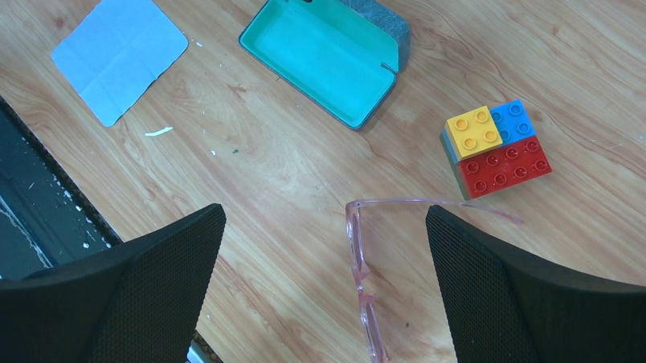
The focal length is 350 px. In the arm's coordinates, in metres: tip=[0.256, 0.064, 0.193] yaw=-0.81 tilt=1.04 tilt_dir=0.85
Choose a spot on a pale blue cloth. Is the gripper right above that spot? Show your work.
Pale blue cloth: pixel (126, 42)
Where the gripper would land: (360, 220)
Error right in the picture ≈ -0.272 m
Error up in the picture ≈ 0.206 m
Picture right, in the arm's axes = (cos(yaw), sin(yaw)) = (cos(-0.81), sin(-0.81)) = (0.689, -0.724)
Picture up, in the arm's axes = (-sin(yaw), cos(yaw)) = (0.724, 0.689)
Move = error right × picture right + error up × picture up = -0.272 × (0.689, -0.724) + 0.206 × (0.724, 0.689) = (-0.038, 0.339) m
Target = tip + move = (0.256, 0.064) + (-0.038, 0.339) = (0.218, 0.403) m
Length of the move = √((-0.038)² + 0.339²) = 0.341 m
Lined up (within 0.02 m)? 0.341 ≥ 0.02, so no
